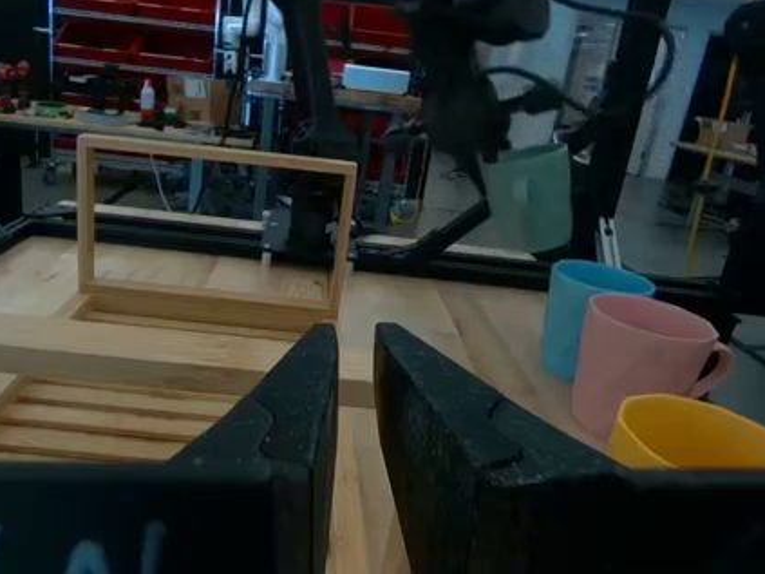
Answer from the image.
**If a vertical line through the gripper splits the frame and I delete the piece holding the handle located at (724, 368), is it the right or left piece that gets deleted?**
Right

**Which thirds line could the handle reach without crossing the centre of the frame: right or left?**
Right

